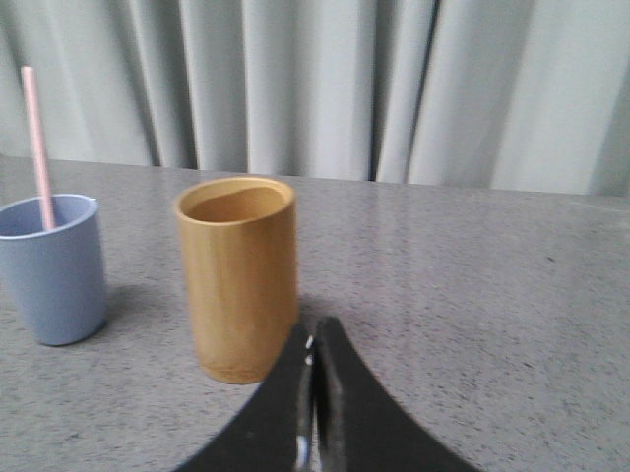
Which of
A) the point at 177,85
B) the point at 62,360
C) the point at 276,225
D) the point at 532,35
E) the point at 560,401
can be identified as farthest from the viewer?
the point at 177,85

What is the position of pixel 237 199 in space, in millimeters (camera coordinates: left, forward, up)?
(56, 363, 19)

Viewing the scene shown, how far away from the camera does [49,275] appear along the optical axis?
1.148 ft

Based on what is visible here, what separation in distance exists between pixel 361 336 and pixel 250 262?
5.43 inches

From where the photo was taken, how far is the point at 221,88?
72.9 cm

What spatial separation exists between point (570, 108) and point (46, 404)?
0.641 m

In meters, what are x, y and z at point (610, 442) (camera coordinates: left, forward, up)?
(-0.182, 0.297, -0.133)

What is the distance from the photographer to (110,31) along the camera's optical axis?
27.85 inches

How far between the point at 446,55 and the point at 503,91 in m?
0.102

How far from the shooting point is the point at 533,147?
66.1cm

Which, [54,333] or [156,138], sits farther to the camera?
[156,138]

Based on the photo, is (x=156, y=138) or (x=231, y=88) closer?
(x=231, y=88)

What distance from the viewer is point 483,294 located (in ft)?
1.453

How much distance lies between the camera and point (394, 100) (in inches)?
25.62

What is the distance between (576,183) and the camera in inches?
25.51

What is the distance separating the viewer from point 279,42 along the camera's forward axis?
670 mm

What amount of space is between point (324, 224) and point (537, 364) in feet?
0.932

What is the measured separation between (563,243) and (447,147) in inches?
8.06

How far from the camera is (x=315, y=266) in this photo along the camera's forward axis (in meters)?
0.491

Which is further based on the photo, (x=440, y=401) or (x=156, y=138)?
(x=156, y=138)

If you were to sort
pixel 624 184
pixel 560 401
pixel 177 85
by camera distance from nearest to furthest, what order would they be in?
pixel 560 401
pixel 624 184
pixel 177 85

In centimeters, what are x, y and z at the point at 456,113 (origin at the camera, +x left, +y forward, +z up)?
(-19.0, 64.2, 14.7)

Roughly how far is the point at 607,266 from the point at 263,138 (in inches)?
18.42
